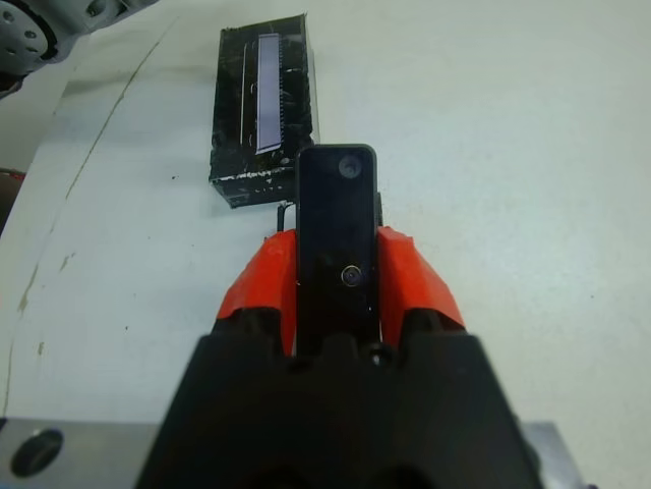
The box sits 15.7 centimeters from the camera.
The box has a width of 5.3 centimeters.
